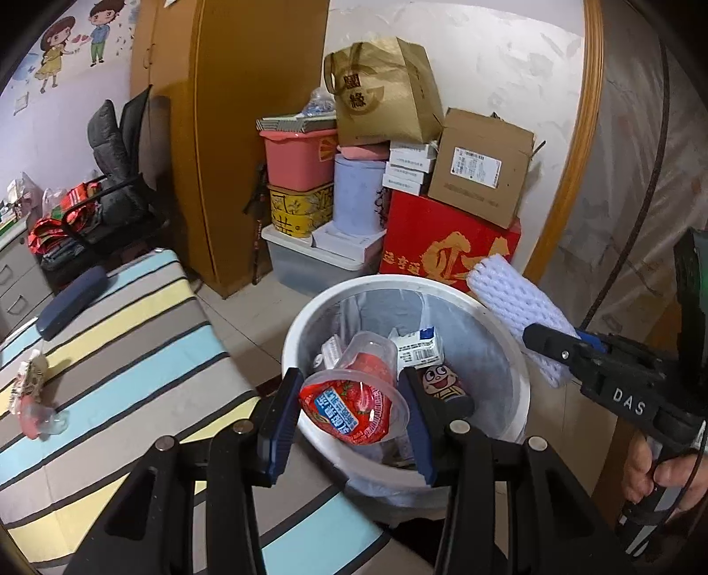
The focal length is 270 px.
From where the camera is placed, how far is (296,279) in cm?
102.8

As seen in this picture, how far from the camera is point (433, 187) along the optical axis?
658 millimetres

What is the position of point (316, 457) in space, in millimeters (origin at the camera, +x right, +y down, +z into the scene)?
(-25, 112, 176)

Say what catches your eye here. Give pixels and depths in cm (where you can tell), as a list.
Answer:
- white labelled packet [418,347]: 30.2 cm
- cartoon-faced pouch [443,387]: 27.5 cm
- dark blue case [73,301]
- striped cloth counter [133,345]: 22.0 cm

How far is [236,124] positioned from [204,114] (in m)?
0.125

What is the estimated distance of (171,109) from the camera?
53.9cm

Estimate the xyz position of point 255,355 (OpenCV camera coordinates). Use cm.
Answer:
(-30.9, 16.5, 84.0)

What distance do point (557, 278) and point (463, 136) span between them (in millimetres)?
760

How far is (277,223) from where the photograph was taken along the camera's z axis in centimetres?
93.3

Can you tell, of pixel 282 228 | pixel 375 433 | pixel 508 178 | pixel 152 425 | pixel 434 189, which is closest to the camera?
pixel 375 433

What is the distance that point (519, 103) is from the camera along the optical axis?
0.507 metres

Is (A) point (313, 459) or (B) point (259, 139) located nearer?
(A) point (313, 459)

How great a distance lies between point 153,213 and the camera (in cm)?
68.8

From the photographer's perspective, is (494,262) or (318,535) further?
(494,262)

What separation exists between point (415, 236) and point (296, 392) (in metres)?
0.754

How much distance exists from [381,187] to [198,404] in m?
0.764

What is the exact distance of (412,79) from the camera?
474 mm

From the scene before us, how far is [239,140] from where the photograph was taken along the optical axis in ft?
2.289
